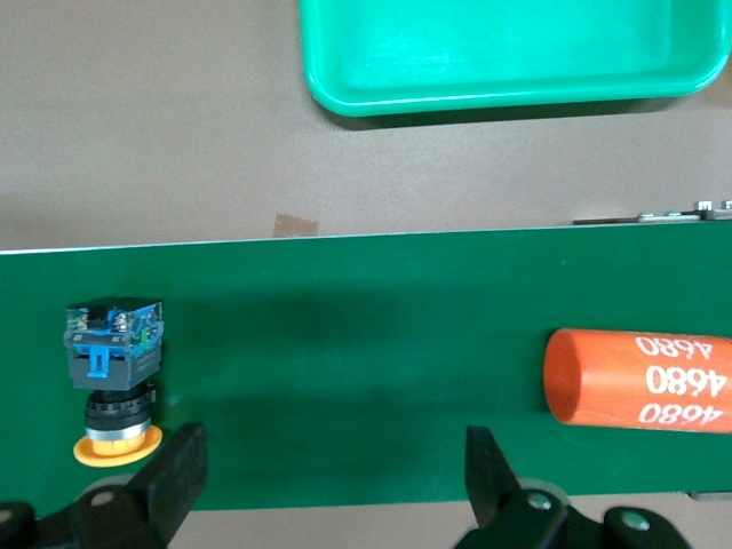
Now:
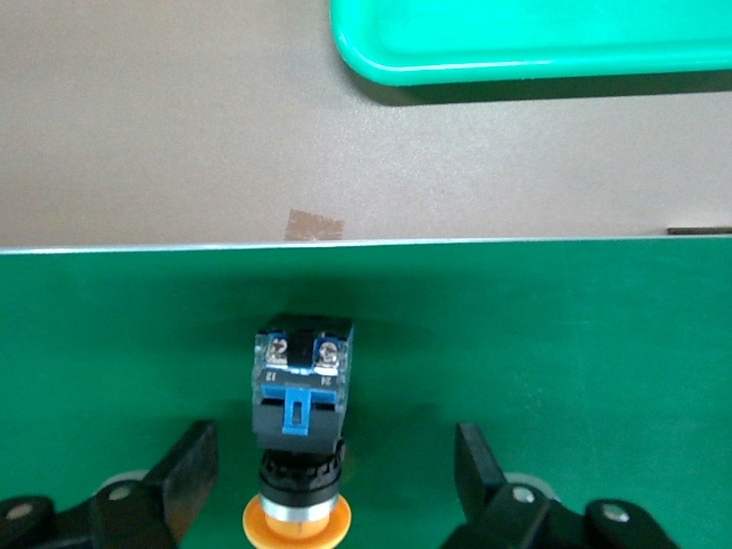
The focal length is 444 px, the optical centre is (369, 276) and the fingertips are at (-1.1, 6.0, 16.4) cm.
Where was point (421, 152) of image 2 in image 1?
[378, 166]
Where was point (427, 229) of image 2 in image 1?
[385, 226]
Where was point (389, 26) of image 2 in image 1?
[350, 69]
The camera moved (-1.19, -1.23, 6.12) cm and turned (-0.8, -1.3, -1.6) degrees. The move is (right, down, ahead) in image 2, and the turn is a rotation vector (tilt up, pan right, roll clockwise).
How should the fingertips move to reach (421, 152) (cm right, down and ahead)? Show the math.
In image 1: (378, 166)
Lens distortion: small
Without the rotation = (378, 166) rotated by (0.8, 1.3, 1.6) degrees = (391, 160)
Parallax in x = 391 − 421 = -30 px
Pixels from centre = 391 − 369 = 22 px
Depth = (focal length × move right − pixels from centre × move ahead) / parallax = (444 × (-1.19) − 22 × 6.12) / (-30) = (-528.36 − 134.64) / (-30) = -663 / (-30) = 22.1 cm
Right of the camera = (x − centre x) × depth / focal length = (421 − 369) × 22.1 / 444 = 2.6 cm
Down from the camera = (y − centre y) × depth / focal length = (152 − 276) × 22.1 / 444 = -6.2 cm
From the fingertips = (right, down, depth) − fingertips = (2.6, -6.2, 22.1) − (-1.1, 6.0, 16.4) = (3.7, -12.2, 5.7) cm
Between the fingers? no
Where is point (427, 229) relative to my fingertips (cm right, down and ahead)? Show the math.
In image 1: (385, 226)
Lens distortion: small
Without the rotation = (385, 226) rotated by (0.8, 1.3, 1.6) degrees = (397, 220)
Parallax in x = 397 − 427 = -30 px
Pixels from centre = 397 − 369 = 28 px
Depth = (focal length × move right − pixels from centre × move ahead) / parallax = (444 × (-1.19) − 28 × 6.12) / (-30) = (-528.36 − 171.36) / (-30) = -699.72 / (-30) = 23.3 cm
Right of the camera = (x − centre x) × depth / focal length = (427 − 369) × 23.3 / 444 = 3.0 cm
Down from the camera = (y − centre y) × depth / focal length = (229 − 276) × 23.3 / 444 = -2.5 cm
From the fingertips = (right, down, depth) − fingertips = (3.0, -2.5, 23.3) − (-1.1, 6.0, 16.4) = (4.1, -8.5, 6.9) cm
Between the fingers? no
